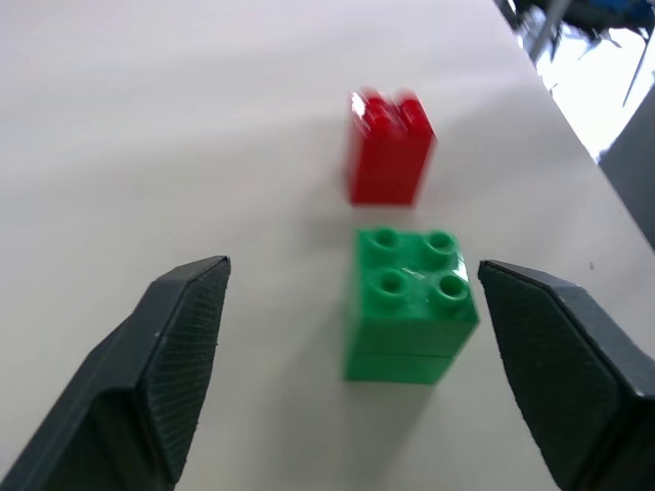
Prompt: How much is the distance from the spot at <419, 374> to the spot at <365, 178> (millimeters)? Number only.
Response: 93

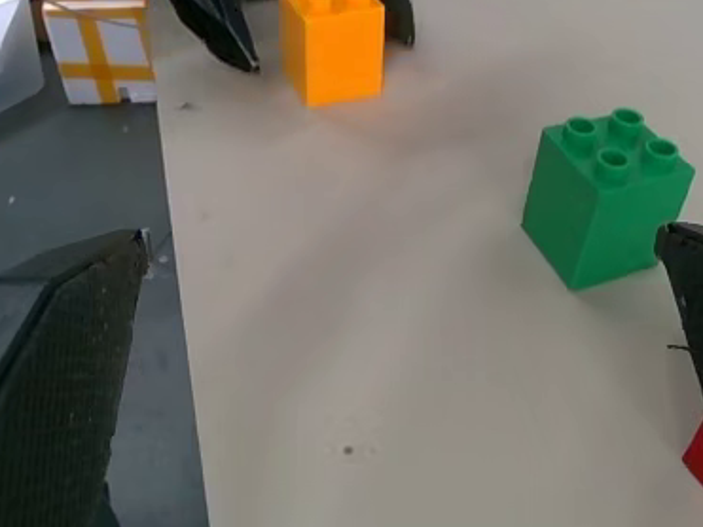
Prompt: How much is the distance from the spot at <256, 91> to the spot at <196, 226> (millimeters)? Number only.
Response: 81

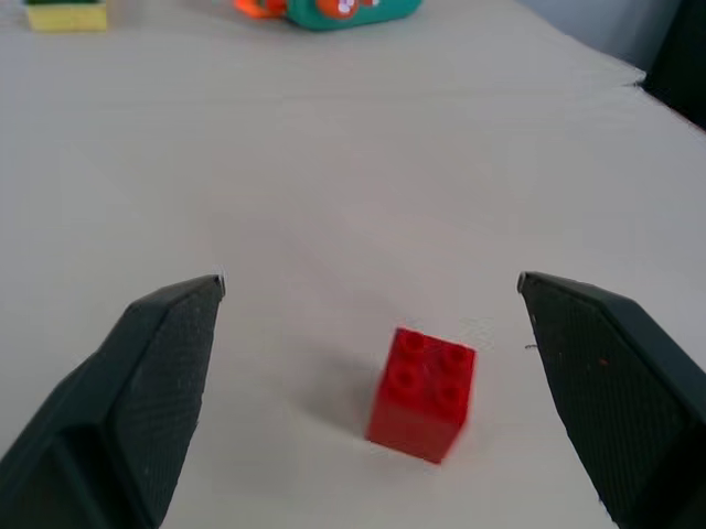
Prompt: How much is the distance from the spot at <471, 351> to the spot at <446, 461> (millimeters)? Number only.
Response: 41

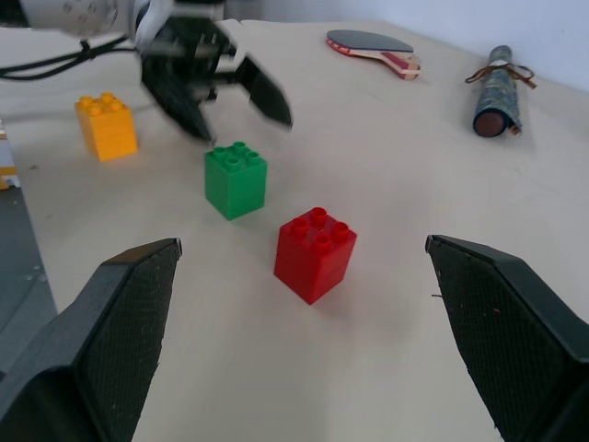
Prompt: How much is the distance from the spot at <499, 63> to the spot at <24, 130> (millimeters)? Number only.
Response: 640

